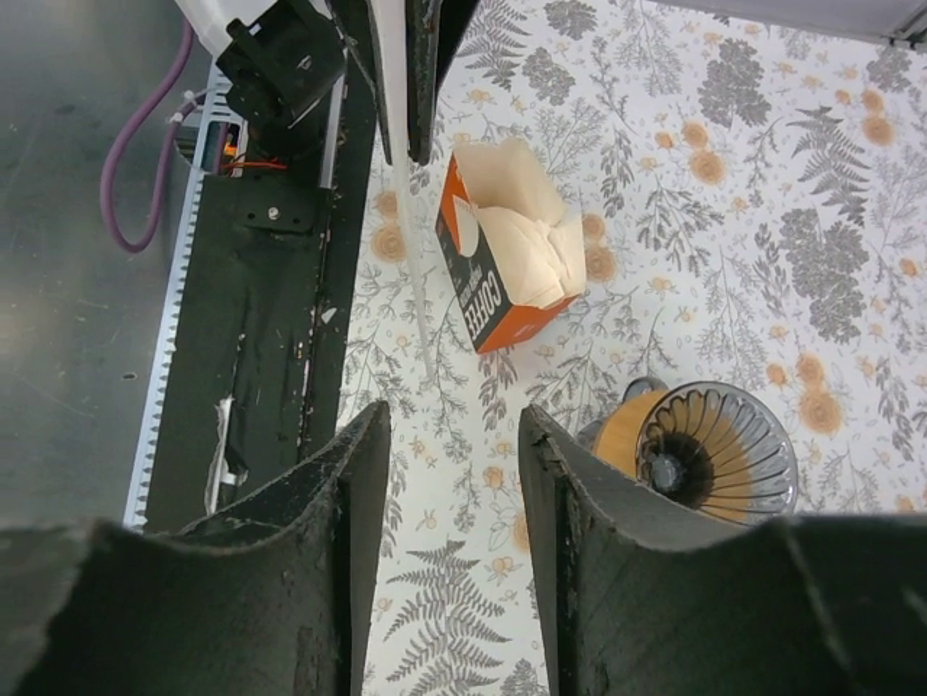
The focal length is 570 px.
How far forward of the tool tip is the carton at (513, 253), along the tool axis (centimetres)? 24.6 centimetres
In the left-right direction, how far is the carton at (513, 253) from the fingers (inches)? 1.8 inches right
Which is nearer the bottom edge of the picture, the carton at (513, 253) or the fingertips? the fingertips
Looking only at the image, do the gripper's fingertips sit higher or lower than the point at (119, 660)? higher
